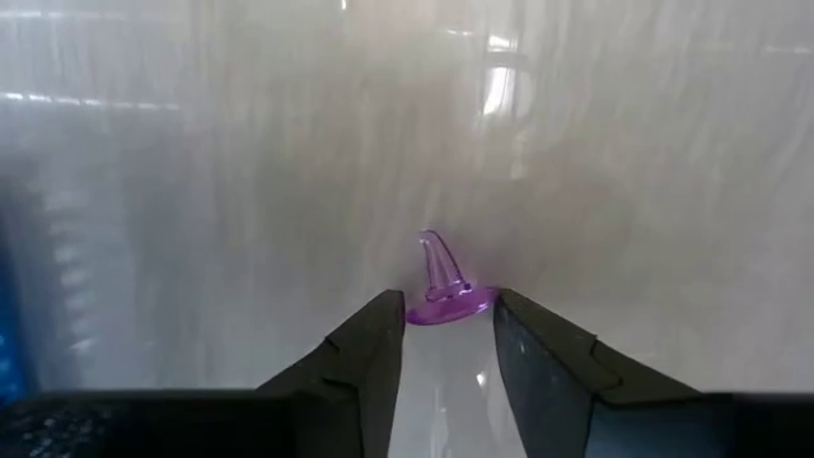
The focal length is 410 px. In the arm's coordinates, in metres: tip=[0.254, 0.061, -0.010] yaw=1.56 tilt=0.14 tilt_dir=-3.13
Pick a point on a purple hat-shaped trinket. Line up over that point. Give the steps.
Purple hat-shaped trinket: at (455, 299)
Going straight down, the gripper lands at: (448, 304)
Gap right in the image ≈ 0.001 m
Gap up in the image ≈ 0.004 m
Image right, in the arm's axes = (cos(yaw), sin(yaw)) = (cos(1.56), sin(1.56)) = (0.011, 1.000)
Image up, in the arm's axes = (-sin(yaw), cos(yaw)) = (-1.000, 0.011)
Move = gap right × image right + gap up × image up = 0.001 × (0.011, 1.000) + 0.004 × (-1.000, 0.011) = (-0.004, 0.001) m
Goal = tip + move = (0.254, 0.061) + (-0.004, 0.001) = (0.250, 0.062) m
Length of the move = √((-0.004)² + 0.001²) = 0.004 m
Lined up already (within 0.02 m)? 0.004 < 0.02, so yes
